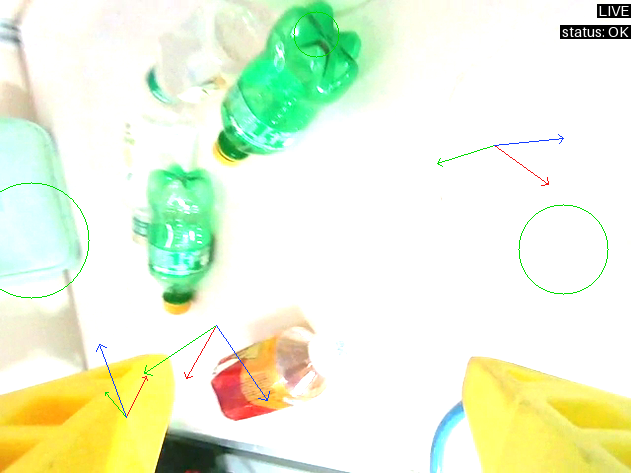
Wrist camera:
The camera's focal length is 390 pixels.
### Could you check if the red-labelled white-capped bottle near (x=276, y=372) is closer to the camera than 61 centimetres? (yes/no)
yes

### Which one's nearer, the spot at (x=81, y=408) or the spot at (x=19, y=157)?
the spot at (x=81, y=408)

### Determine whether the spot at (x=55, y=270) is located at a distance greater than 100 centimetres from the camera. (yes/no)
no

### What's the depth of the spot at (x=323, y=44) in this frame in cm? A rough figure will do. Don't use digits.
twenty-three centimetres

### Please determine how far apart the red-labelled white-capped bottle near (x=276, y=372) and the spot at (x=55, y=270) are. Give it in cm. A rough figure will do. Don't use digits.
forty-nine centimetres

